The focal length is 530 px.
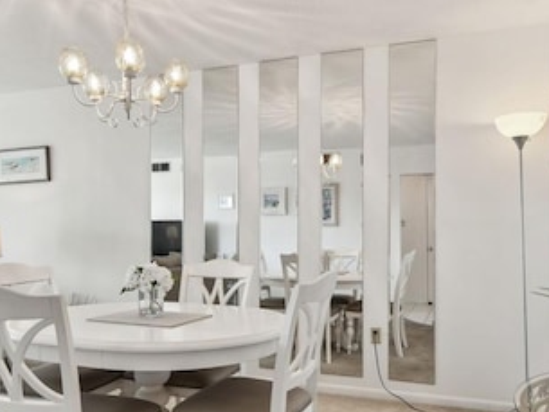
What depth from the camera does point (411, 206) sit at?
347 centimetres

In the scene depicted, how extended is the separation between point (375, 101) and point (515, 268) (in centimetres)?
141

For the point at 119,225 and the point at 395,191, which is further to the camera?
the point at 119,225

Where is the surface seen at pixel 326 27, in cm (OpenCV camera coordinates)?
(32, -106, 324)

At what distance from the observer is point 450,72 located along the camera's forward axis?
340cm

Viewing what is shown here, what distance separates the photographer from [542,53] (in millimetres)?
3193

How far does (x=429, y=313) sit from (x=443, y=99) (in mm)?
1391

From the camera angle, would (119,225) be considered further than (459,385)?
Yes

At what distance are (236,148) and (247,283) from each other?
1.37m

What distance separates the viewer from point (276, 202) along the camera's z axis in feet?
12.5

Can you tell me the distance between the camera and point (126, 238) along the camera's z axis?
14.3 ft

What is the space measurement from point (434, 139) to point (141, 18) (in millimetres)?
1947

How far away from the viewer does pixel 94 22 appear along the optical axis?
10.5 feet

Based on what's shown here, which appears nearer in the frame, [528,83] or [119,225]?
[528,83]

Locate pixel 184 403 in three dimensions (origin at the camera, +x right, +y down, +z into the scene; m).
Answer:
(-0.34, 0.75, 1.94)

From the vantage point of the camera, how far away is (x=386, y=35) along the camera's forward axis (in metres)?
3.38

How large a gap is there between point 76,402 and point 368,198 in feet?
7.98

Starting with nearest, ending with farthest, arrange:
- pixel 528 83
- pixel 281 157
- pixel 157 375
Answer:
pixel 157 375 < pixel 528 83 < pixel 281 157

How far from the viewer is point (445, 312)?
3331mm

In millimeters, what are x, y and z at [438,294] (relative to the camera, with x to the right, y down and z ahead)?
(1066, 578, 3355)

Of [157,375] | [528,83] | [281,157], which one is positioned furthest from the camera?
[281,157]

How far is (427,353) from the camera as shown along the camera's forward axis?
3.36 metres

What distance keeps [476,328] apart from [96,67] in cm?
324
